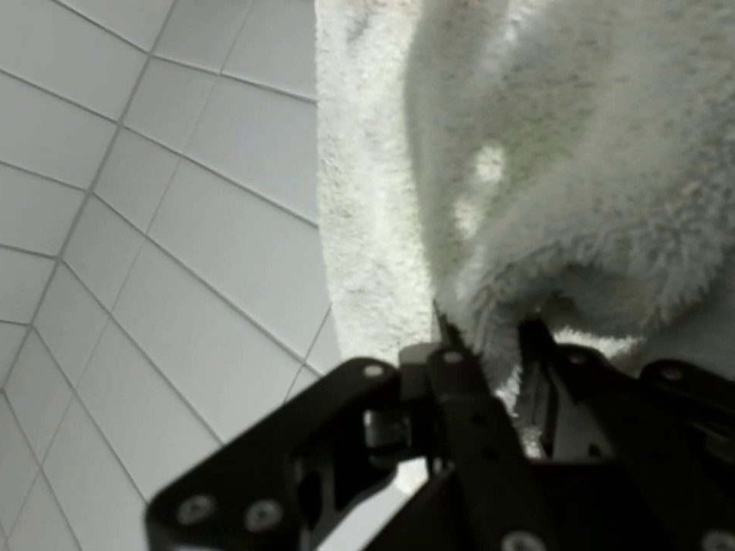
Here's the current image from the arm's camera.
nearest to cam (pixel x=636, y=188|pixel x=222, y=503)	pixel x=222, y=503
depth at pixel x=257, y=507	85 millimeters
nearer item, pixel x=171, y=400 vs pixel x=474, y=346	pixel x=474, y=346
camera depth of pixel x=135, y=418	421 millimeters
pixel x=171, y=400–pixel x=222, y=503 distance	340 millimeters
